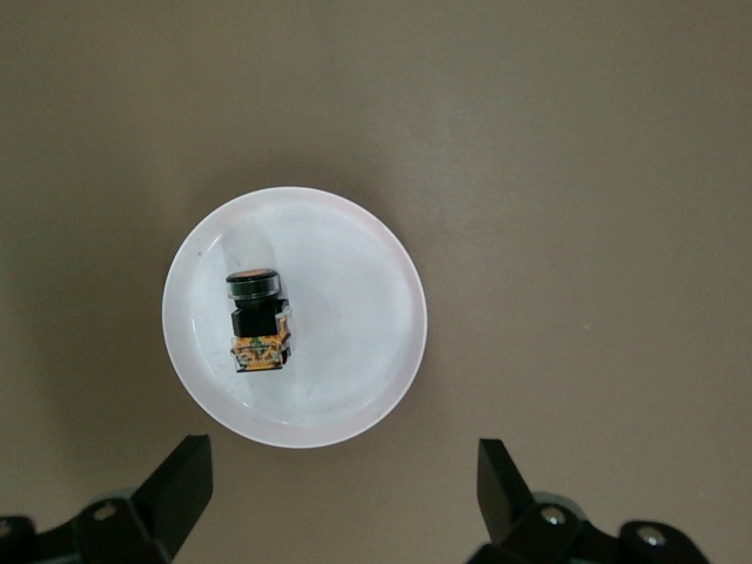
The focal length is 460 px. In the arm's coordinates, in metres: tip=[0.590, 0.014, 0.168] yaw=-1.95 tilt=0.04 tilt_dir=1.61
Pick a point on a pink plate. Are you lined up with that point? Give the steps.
Pink plate: at (353, 376)
Spot straight below the gripper: (370, 336)
Offset right in the picture ≈ -0.013 m
Offset up in the picture ≈ -0.030 m
Picture right, in the arm's axes = (cos(yaw), sin(yaw)) = (cos(-1.95), sin(-1.95)) = (-0.370, -0.929)
Picture up, in the arm's axes = (-sin(yaw), cos(yaw)) = (0.929, -0.370)
Move = offset right × picture right + offset up × picture up = -0.013 × (-0.370, -0.929) + (-0.030) × (0.929, -0.370) = (-0.023, 0.023) m
Goal = tip + move = (0.590, 0.014) + (-0.023, 0.023) = (0.567, 0.037) m
Distance to move = √((-0.023)² + 0.023²) = 0.033 m
Lined up (within 0.02 m)? 0.033 ≥ 0.02, so no
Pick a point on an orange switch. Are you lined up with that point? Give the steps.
Orange switch: at (259, 321)
Spot straight below the gripper: (370, 336)
Offset right in the picture ≈ -0.072 m
Offset up in the picture ≈ 0.018 m
Picture right, in the arm's axes = (cos(yaw), sin(yaw)) = (cos(-1.95), sin(-1.95)) = (-0.370, -0.929)
Picture up, in the arm's axes = (-sin(yaw), cos(yaw)) = (0.929, -0.370)
Move = offset right × picture right + offset up × picture up = -0.072 × (-0.370, -0.929) + 0.018 × (0.929, -0.370) = (0.043, 0.060) m
Goal = tip + move = (0.590, 0.014) + (0.043, 0.060) = (0.633, 0.074) m
Distance to move = √(0.043² + 0.060²) = 0.074 m
Lined up (within 0.02 m)? 0.074 ≥ 0.02, so no
